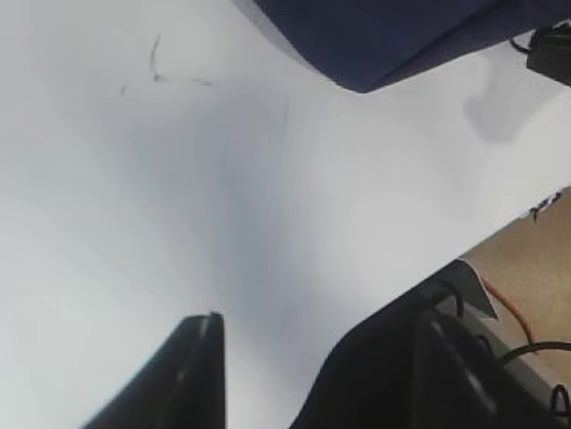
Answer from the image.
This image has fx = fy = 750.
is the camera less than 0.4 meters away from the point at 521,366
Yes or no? no
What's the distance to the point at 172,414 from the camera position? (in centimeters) around 8.8 centimeters
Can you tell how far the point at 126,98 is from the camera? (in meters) around 0.340 meters
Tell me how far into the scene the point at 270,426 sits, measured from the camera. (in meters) around 0.373 meters
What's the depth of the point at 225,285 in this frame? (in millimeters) around 360 millimeters
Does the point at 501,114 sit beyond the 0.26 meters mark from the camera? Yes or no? yes
